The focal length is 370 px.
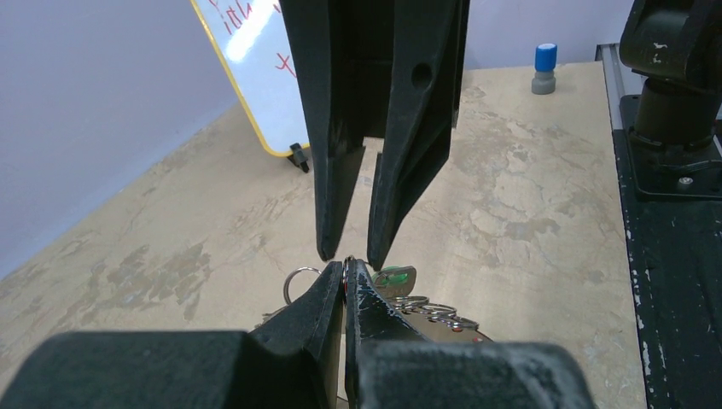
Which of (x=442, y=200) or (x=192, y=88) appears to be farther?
(x=192, y=88)

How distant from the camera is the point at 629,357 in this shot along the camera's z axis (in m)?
0.235

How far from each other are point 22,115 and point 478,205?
0.629 meters

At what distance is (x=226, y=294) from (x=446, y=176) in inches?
10.79

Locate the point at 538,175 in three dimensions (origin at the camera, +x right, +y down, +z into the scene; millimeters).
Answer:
(194, -32, 396)

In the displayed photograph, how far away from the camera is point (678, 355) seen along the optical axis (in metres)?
0.227

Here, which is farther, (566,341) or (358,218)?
(358,218)

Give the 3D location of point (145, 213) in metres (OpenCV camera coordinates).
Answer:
(-0.312, 0.012, 0.531)

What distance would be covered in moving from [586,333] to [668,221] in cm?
13.8

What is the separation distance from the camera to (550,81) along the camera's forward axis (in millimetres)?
521

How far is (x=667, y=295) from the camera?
0.258 meters

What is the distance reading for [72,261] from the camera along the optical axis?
47.8 cm

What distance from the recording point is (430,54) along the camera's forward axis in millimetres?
130

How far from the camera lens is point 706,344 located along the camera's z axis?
0.745ft

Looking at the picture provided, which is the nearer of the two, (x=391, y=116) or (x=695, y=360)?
(x=391, y=116)

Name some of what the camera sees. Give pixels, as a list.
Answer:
- green key [393, 277]

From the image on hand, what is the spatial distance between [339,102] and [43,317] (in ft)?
1.503

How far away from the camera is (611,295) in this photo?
271 millimetres
